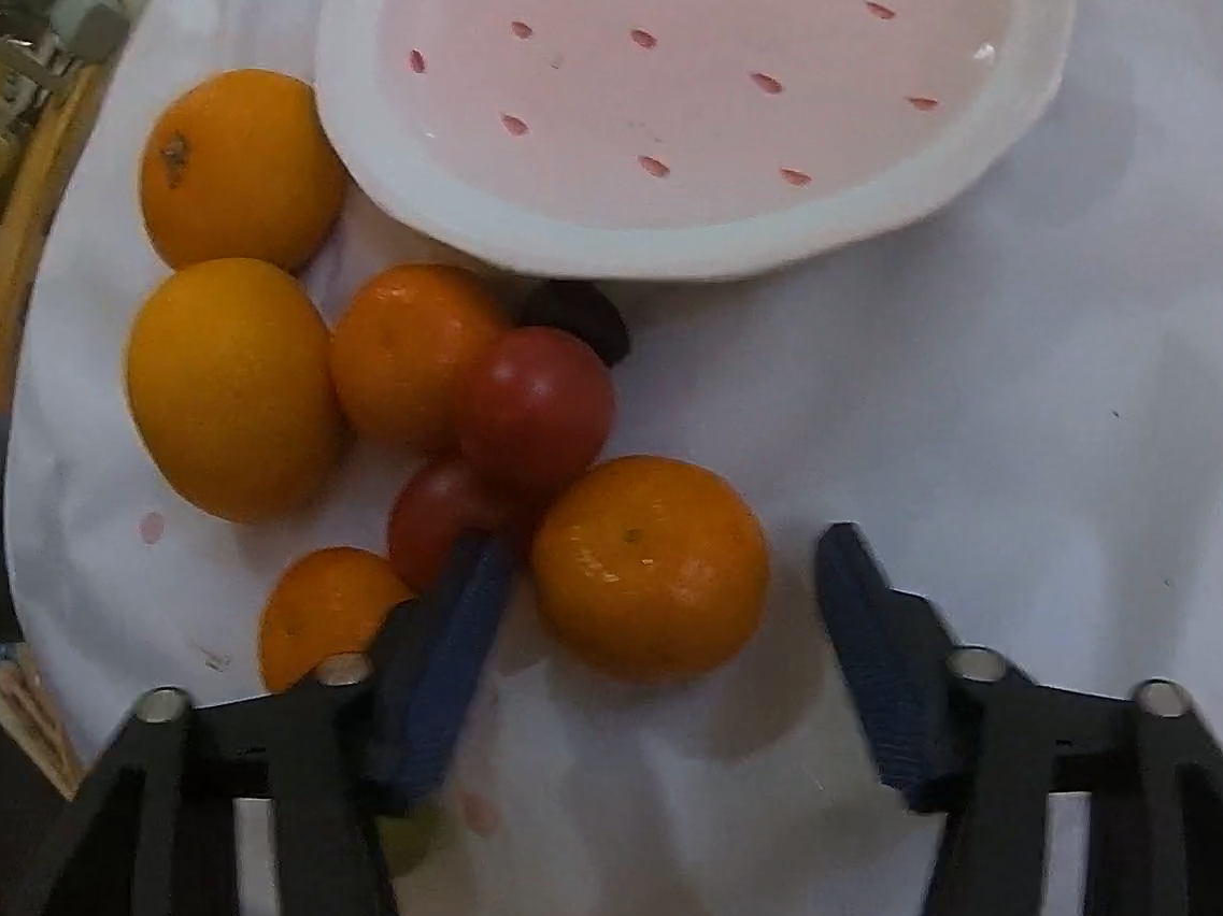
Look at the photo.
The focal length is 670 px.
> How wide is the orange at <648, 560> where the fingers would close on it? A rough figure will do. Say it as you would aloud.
Forty-one millimetres
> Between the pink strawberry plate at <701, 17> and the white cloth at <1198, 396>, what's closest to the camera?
The white cloth
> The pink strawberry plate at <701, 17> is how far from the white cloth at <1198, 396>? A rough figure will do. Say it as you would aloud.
One hundred fifty-three millimetres
